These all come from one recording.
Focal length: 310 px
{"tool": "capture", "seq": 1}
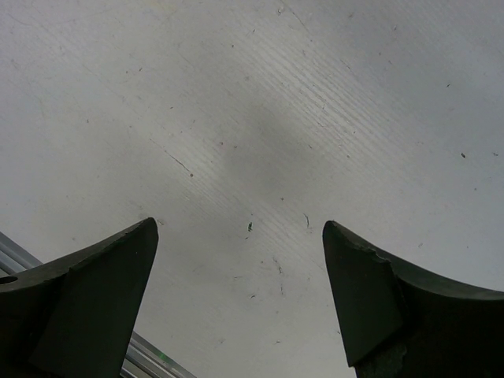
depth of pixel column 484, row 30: 194 millimetres.
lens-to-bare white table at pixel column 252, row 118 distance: 222 millimetres.
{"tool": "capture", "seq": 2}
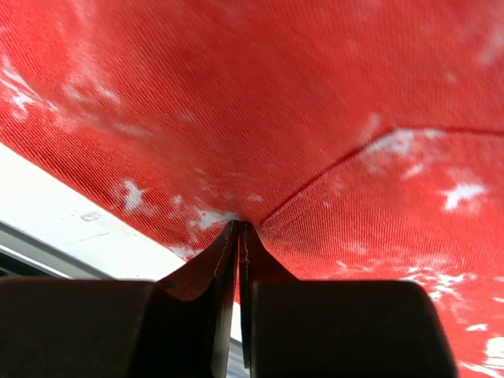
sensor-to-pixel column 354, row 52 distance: 90 millimetres.
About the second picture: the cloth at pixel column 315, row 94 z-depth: 101 millimetres.
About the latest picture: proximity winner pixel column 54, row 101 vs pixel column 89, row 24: Pixel column 89, row 24.
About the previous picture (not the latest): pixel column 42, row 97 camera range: 229 millimetres.
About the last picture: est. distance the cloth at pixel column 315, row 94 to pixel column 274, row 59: 18 millimetres.
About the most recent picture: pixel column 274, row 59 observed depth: 95 millimetres.
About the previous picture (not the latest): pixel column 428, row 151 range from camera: 218 millimetres.
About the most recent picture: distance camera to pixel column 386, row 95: 99 millimetres.
